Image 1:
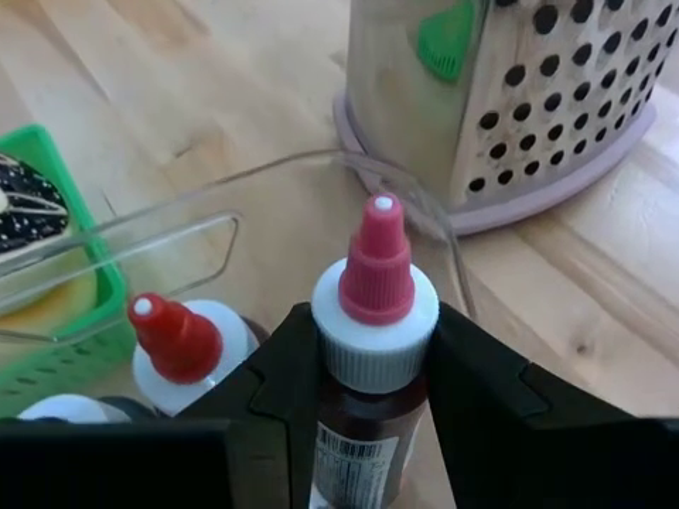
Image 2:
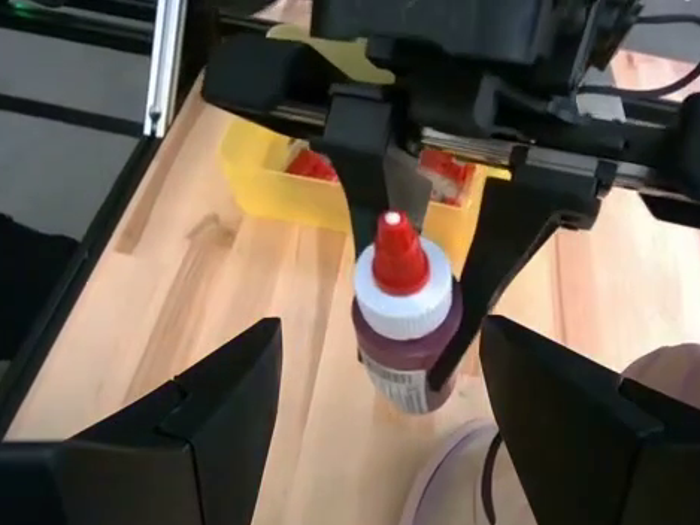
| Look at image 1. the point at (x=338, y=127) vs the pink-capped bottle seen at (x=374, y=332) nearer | the pink-capped bottle seen at (x=374, y=332) |
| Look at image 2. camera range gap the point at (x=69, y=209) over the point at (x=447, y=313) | 113 cm |
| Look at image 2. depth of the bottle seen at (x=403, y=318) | 13 cm |
